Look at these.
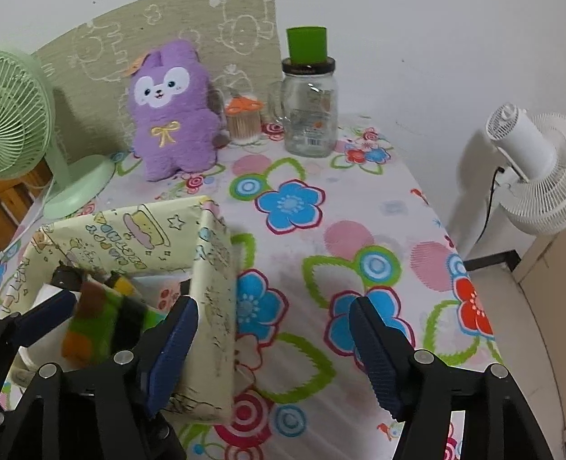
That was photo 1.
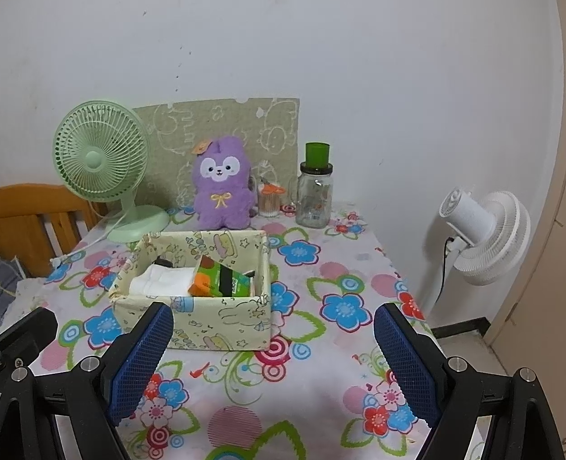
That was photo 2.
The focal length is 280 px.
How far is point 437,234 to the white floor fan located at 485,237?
Roughly 22.7 cm.
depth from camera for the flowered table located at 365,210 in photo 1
Roughly 31.7 cm.
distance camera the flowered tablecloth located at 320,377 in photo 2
Roughly 30.1 cm.
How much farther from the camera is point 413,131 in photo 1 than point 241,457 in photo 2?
31.6 cm.
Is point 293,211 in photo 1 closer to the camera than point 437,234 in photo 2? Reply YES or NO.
YES.
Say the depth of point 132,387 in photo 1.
Roughly 6.2 cm.
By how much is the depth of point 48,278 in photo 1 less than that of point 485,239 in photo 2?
40.8 cm.
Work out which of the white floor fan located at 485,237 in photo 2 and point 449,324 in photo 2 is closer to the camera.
The white floor fan located at 485,237 in photo 2.
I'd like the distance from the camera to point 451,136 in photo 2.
Roughly 68.3 cm.
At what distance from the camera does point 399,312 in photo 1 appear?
Roughly 22.8 cm.
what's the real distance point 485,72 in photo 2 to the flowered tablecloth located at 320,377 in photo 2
Roughly 92.7 cm.
